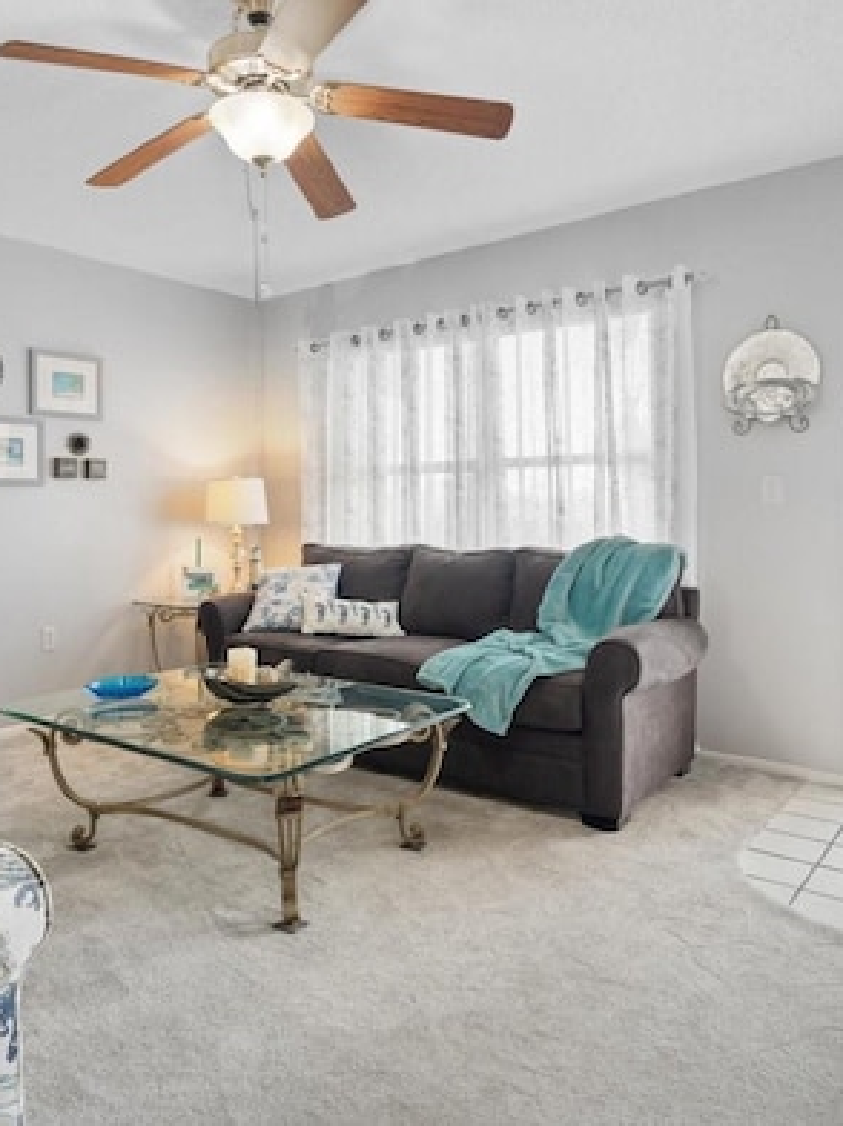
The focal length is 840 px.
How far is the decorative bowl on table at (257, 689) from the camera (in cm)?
269.1
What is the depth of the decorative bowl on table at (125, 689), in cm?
291.6
